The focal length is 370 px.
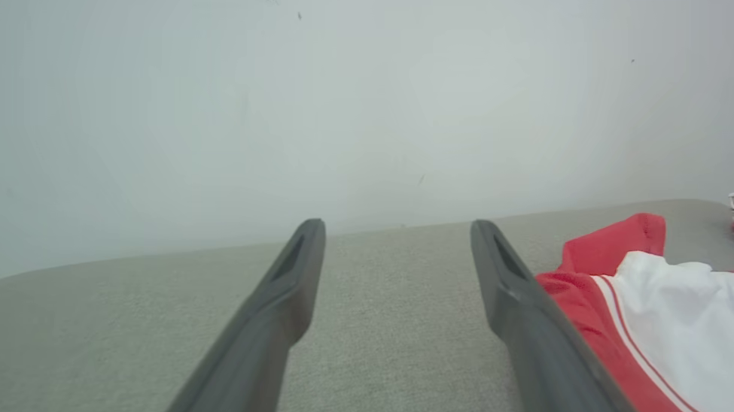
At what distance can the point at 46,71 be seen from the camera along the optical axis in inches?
18.45

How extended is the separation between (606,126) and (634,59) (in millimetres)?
122

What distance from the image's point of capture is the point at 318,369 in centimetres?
25.6

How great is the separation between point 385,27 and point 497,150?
279 mm

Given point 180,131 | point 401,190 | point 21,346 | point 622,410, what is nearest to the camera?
point 622,410

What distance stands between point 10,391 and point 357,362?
0.24 meters

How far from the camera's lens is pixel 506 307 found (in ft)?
0.26

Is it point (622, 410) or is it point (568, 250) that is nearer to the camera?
point (622, 410)

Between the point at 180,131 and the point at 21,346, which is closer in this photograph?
the point at 21,346

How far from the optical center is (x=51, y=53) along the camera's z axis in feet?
1.52

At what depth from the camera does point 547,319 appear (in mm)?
70

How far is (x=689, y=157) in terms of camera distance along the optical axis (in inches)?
28.42

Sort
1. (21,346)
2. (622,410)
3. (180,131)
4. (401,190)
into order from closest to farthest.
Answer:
(622,410), (21,346), (180,131), (401,190)

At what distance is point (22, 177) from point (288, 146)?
14.45 inches

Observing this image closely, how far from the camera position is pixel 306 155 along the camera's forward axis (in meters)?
0.57

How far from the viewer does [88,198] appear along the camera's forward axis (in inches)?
21.09

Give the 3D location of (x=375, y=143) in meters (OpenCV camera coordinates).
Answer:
(0.014, -0.099, 0.585)

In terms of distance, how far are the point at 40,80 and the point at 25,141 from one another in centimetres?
8.8

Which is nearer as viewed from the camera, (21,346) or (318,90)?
(21,346)

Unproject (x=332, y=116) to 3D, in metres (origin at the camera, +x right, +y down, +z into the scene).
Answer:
(-0.051, -0.136, 0.556)

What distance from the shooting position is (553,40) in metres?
0.58

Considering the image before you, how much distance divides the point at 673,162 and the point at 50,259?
1.16 meters

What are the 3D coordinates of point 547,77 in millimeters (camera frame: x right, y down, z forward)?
(304, -217, 597)
